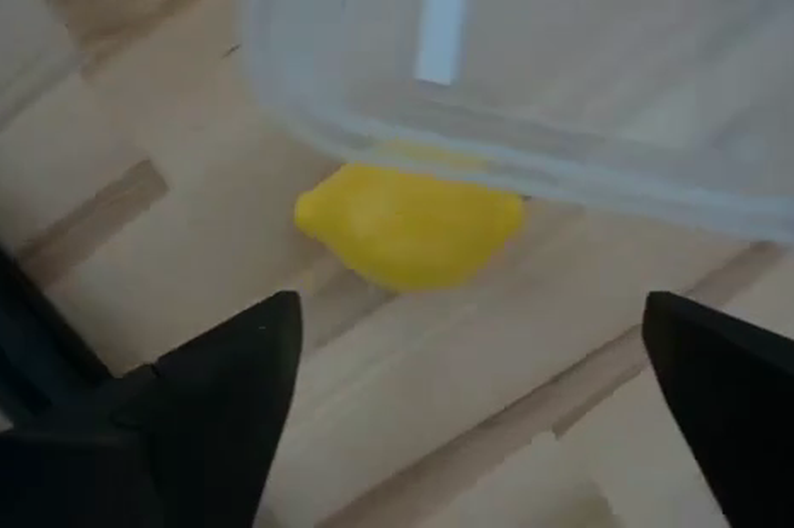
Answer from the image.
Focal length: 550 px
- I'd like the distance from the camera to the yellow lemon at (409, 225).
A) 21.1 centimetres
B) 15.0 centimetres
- B) 15.0 centimetres
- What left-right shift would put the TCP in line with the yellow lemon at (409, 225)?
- left 1.5 centimetres
